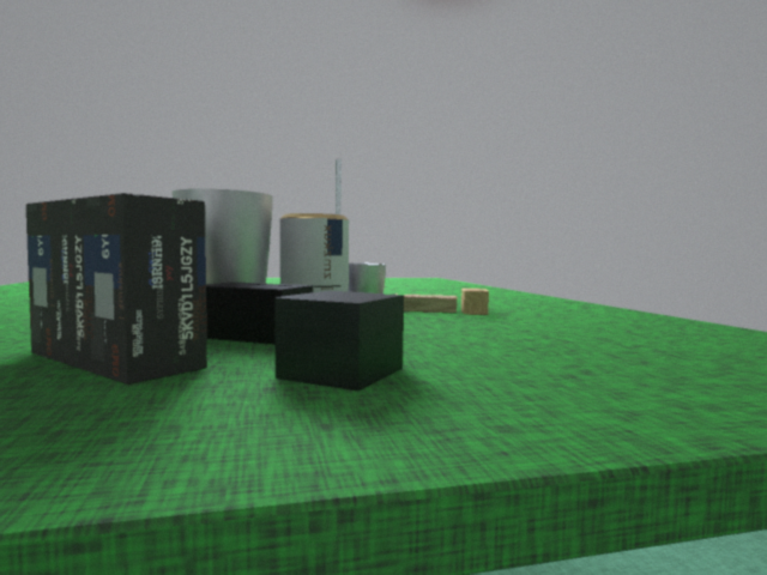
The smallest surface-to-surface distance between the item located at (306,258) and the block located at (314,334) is 18.3cm.
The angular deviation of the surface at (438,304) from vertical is 1 degree.
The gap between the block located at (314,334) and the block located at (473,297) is 28.0cm.
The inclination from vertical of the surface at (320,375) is 0 degrees.
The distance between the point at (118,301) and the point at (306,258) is 25.4cm.
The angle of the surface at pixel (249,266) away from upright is 5 degrees.
